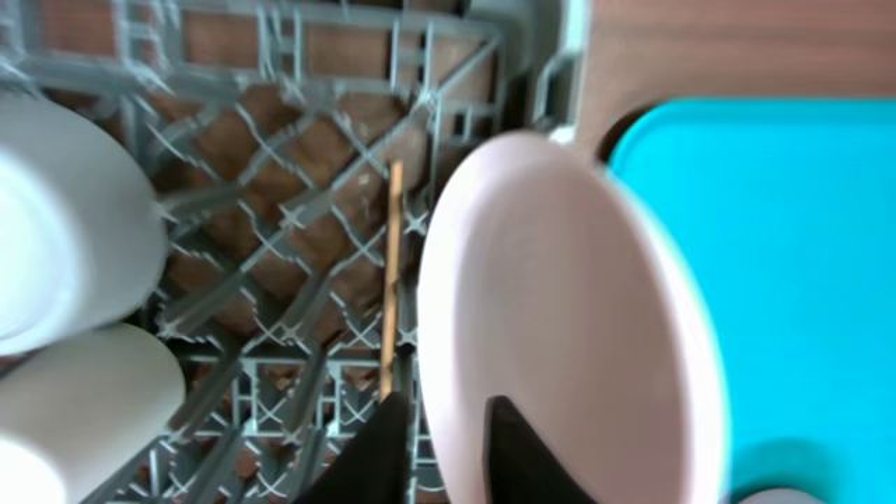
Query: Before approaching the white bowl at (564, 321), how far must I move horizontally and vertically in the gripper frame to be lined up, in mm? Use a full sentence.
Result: In the gripper's own frame, pointing the fingers straight at the white bowl at (564, 321) calls for a shift of 44 mm to the right and 27 mm down.
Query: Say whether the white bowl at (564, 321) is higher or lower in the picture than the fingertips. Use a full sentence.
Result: The white bowl at (564, 321) is higher in the picture.
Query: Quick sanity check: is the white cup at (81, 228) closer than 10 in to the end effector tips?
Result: yes
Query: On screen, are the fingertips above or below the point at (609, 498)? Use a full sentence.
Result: In the picture, the fingertips are above the point at (609, 498).
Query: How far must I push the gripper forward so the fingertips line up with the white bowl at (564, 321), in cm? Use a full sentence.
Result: Projected onto the approach axis, the distance from the fingertips to the white bowl at (564, 321) comes to 7.3 cm.
